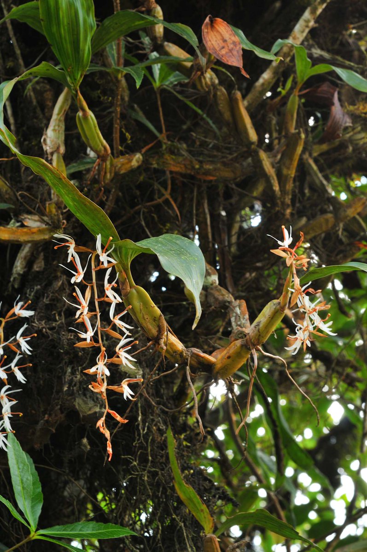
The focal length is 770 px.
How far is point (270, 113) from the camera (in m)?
1.071
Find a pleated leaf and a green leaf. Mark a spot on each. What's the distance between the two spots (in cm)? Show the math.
Pleated leaf: at (171, 260), depth ≈ 63.8 cm
Green leaf: at (136, 24), depth ≈ 83.2 cm
Offset in the image plane ≈ 26.4 cm
Depth offset = 83.2 − 63.8 = 19.4 cm
Distance = √(offset in the image plane² + depth offset²) = √(26.4² + 19.4²) = 32.8 cm
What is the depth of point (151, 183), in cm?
101.0
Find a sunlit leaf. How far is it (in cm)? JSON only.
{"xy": [188, 490], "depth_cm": 80.2}
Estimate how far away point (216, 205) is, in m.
1.049
